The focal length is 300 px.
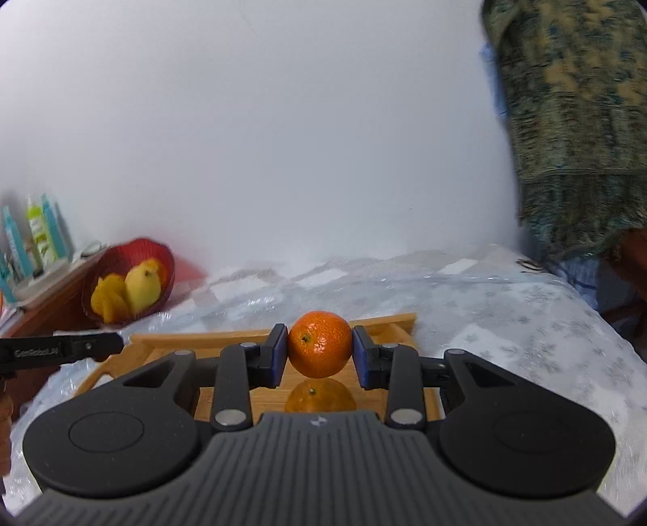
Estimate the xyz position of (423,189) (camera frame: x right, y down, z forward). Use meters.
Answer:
(0.203, -0.134, 0.558)

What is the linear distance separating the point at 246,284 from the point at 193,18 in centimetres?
57.7

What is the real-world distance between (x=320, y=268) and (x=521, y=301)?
372mm

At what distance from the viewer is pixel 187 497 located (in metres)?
0.033

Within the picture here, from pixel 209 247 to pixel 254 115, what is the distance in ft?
0.989

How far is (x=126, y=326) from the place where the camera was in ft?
1.436

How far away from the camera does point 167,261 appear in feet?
1.796

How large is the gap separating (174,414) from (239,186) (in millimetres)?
574

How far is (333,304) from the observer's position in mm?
418

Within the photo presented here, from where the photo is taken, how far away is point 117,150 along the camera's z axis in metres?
0.560

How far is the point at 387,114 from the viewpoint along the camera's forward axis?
1.668ft

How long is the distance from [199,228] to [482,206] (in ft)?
1.995

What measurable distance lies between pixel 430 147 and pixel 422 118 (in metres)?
0.057

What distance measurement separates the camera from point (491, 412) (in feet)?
0.172

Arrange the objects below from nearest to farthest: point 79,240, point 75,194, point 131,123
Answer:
point 131,123 → point 75,194 → point 79,240

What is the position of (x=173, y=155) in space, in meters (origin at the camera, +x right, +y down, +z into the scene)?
(-0.310, -0.217, 0.563)

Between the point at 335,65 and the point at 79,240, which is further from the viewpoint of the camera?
the point at 79,240

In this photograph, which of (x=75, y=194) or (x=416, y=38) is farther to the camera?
(x=75, y=194)

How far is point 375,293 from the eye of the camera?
428mm

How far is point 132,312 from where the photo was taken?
461mm

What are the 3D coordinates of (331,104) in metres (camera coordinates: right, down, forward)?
(0.023, -0.282, 0.509)

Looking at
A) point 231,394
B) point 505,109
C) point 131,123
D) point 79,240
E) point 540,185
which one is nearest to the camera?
point 231,394

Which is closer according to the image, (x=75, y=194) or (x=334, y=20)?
(x=334, y=20)
